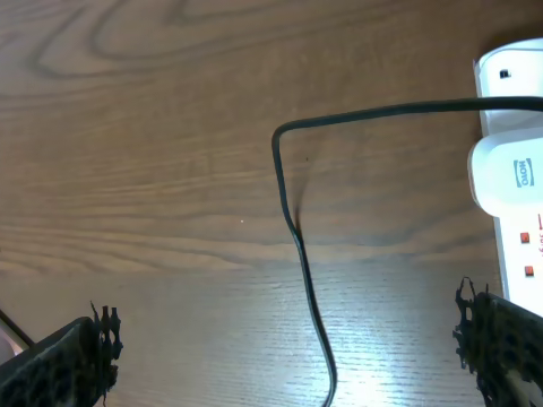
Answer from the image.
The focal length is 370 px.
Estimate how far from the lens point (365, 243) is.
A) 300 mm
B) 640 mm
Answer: A
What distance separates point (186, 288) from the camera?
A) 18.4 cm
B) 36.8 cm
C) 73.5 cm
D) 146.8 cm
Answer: B
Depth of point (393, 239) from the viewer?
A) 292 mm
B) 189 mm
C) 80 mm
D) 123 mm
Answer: A
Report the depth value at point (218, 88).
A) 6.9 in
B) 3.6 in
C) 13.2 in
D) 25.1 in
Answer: C
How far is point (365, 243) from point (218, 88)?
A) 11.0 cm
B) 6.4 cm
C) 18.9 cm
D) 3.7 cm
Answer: C
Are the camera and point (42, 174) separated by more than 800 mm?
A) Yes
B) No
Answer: B
